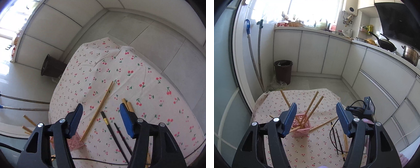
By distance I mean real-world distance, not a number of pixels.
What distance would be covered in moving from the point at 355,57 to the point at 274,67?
126.5 centimetres

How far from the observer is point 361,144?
0.045 m

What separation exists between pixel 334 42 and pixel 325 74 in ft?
1.885

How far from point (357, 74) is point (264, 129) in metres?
1.172

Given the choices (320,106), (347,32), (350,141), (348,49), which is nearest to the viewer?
(350,141)

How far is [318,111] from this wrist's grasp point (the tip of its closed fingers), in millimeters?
358

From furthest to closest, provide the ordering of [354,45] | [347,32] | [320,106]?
[347,32]
[354,45]
[320,106]

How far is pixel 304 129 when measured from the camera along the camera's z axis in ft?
0.879

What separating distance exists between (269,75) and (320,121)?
3.072 ft

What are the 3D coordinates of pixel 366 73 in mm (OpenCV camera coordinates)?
(625, -133, 850)

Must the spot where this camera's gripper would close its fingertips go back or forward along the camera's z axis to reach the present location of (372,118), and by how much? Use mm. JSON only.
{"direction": "forward", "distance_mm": 67}

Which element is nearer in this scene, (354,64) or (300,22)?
(354,64)

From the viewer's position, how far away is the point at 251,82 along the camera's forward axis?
19.72 inches

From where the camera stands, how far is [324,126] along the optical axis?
1.270 feet

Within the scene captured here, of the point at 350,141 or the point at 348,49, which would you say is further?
the point at 348,49

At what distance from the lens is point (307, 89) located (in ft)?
3.524

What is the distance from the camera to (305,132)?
0.293 metres

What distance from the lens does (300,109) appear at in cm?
44.7

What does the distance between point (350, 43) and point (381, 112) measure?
111.7 centimetres

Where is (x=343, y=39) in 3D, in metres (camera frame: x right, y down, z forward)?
(0.415, -0.703, 1.071)

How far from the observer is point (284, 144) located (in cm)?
26.2

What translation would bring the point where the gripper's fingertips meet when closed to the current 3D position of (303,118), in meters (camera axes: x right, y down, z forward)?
(-0.058, 0.113, 0.189)

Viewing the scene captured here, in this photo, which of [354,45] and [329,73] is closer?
[354,45]

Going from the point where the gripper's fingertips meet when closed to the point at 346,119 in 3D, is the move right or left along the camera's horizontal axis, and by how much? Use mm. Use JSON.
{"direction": "right", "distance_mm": 35}

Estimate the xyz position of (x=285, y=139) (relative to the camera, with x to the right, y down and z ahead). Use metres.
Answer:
(-0.146, 0.255, 0.285)

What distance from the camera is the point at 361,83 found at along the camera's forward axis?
0.951 meters

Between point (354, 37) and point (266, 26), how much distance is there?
5.258 feet
